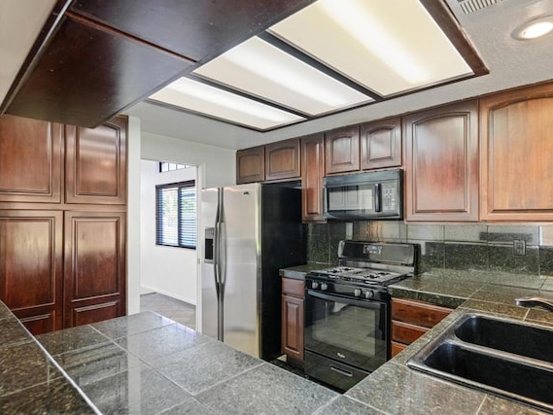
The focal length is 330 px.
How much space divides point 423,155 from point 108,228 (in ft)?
8.27

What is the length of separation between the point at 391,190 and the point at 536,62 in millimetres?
1170

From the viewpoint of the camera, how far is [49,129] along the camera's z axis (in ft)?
7.54

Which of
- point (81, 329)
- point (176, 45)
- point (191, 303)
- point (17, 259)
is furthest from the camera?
point (191, 303)

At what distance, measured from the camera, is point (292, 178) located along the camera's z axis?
11.1 ft

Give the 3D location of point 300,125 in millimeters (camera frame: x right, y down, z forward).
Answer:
(215, -724, 2900)

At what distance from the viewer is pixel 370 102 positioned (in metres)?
2.28

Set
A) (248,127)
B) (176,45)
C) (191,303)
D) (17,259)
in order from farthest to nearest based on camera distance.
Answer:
(191,303) → (248,127) → (17,259) → (176,45)

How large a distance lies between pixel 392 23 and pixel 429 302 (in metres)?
1.65

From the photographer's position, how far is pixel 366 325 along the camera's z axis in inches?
95.5

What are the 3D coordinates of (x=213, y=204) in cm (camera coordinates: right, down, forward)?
(-66, -3, 341)

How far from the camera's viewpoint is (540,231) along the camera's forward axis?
2220mm

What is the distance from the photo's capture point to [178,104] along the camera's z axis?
2.30 m

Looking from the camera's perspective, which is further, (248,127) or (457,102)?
(248,127)

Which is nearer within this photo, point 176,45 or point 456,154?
point 176,45

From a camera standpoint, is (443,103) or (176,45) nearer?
(176,45)

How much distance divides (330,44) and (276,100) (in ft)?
2.51

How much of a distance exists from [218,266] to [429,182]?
2.09 m

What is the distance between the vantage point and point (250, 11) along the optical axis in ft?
2.15

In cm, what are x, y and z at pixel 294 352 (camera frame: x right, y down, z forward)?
(17, 132, 298)

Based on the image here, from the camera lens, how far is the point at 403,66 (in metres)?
1.74

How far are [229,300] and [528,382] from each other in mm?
2464

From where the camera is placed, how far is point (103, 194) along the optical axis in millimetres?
2584
